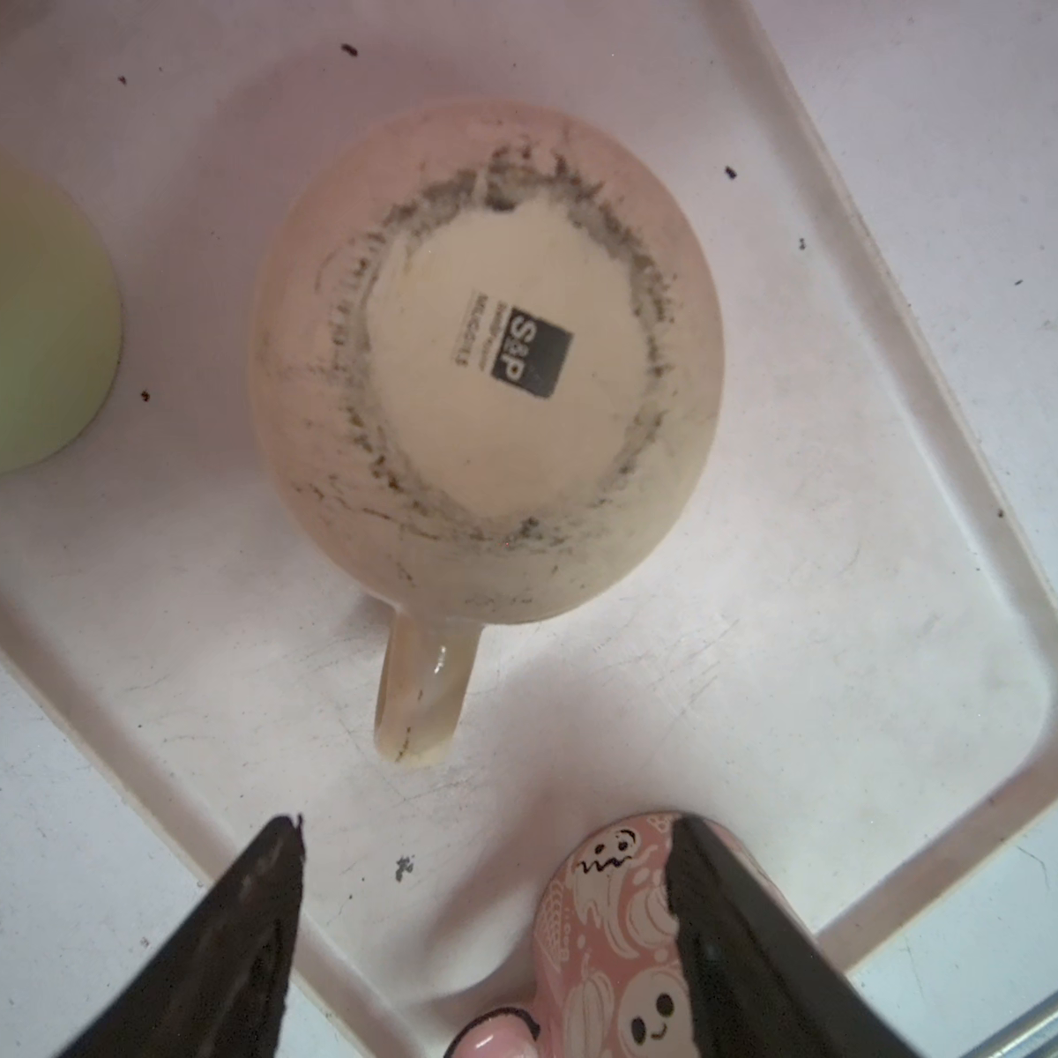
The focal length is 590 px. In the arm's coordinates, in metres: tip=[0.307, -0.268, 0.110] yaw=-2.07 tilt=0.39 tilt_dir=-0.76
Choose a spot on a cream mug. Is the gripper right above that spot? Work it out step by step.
Cream mug: at (487, 368)
Where the gripper would land: (461, 739)
Offset right in the image ≈ 0.003 m
Offset up in the image ≈ 0.072 m
Image right, in the arm's axes = (cos(yaw), sin(yaw)) = (cos(-2.07), sin(-2.07)) = (-0.479, -0.878)
Image up, in the arm's axes = (-sin(yaw), cos(yaw)) = (0.878, -0.479)
Move = offset right × image right + offset up × image up = 0.003 × (-0.479, -0.878) + 0.072 × (0.878, -0.479) = (0.062, -0.037) m
Goal = tip + move = (0.307, -0.268) + (0.062, -0.037) = (0.369, -0.305) m
Distance to move = √(0.062² + (-0.037)²) = 0.072 m
Lined up (within 0.02 m)? 0.072 ≥ 0.02, so no
